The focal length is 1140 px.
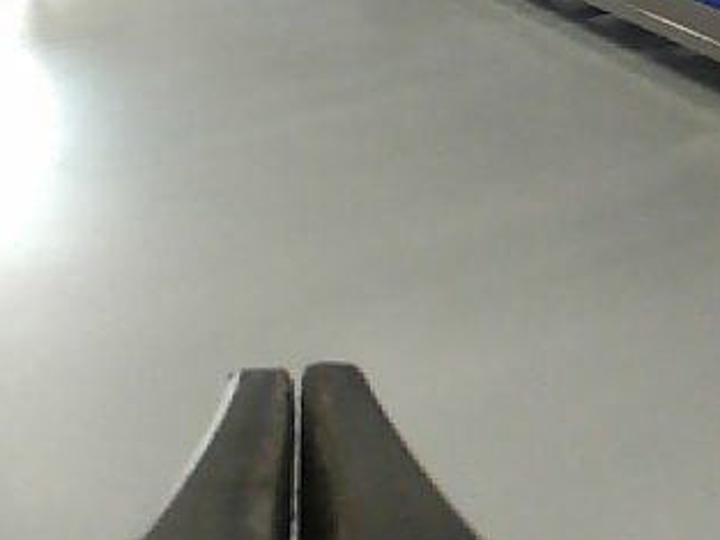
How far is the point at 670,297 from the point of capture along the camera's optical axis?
1800mm

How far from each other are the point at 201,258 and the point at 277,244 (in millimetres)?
131

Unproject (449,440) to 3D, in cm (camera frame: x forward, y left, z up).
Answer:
(150.7, -11.4, -21.7)

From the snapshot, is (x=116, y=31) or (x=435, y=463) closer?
(x=435, y=463)

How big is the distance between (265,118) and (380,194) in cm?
40.0

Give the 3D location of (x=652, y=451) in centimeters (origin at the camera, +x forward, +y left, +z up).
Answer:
(149.9, -36.5, -22.6)

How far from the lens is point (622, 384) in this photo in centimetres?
161.1

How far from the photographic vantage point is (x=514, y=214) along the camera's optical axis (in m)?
2.011

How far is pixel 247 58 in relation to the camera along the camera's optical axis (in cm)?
262.2

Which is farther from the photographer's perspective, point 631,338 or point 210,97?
point 210,97

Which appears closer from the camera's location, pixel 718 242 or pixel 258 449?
pixel 258 449

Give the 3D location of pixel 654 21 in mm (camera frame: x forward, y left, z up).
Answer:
(2564, -656, 557)

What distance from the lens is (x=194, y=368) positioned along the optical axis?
162.8cm

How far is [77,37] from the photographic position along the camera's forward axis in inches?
107.79

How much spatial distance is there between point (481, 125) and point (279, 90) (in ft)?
1.500

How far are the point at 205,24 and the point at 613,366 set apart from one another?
5.150 ft

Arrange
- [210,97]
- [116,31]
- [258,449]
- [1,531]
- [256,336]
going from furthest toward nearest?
[116,31], [210,97], [256,336], [1,531], [258,449]

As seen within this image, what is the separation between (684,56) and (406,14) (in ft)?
2.239

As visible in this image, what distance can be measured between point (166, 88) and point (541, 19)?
3.197 feet

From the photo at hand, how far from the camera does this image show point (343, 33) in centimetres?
276.3

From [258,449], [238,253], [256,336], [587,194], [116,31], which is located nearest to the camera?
[258,449]

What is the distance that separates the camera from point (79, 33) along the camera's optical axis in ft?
9.081

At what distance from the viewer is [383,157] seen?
7.202ft
